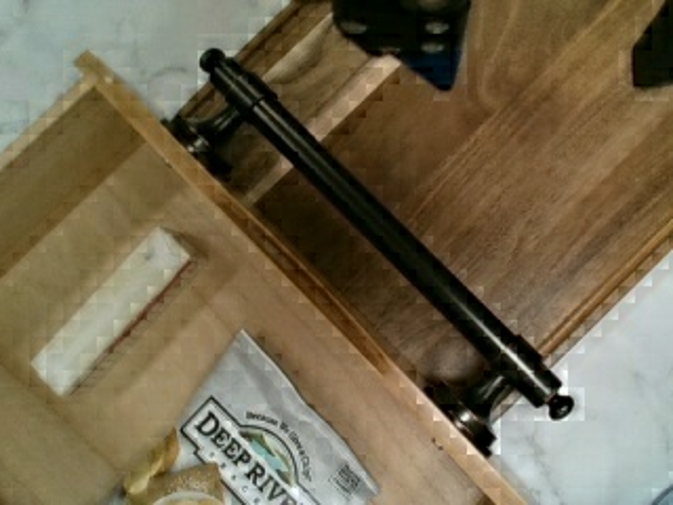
Prompt: Please give distance of the pale flat stick at (110, 310) from the chip bag at (268, 447).
Response: 0.126 m

Prompt: What's the pale flat stick's width?
Response: 0.029 m

Prompt: What's your best estimate of how long the pale flat stick is?
Response: 0.113 m

